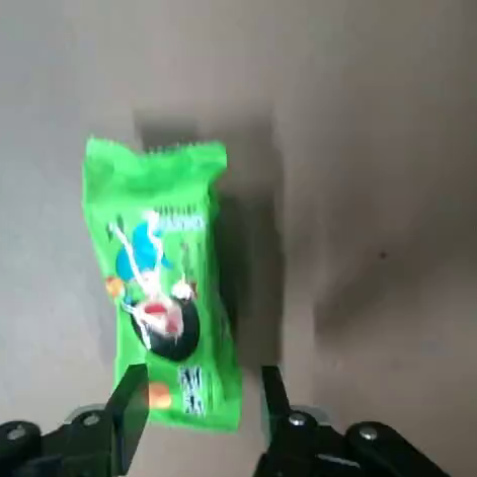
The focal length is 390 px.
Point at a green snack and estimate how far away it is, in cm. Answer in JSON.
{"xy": [150, 205], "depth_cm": 12.5}
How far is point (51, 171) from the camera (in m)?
0.18
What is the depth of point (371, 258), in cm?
16.5
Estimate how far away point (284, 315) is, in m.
0.18
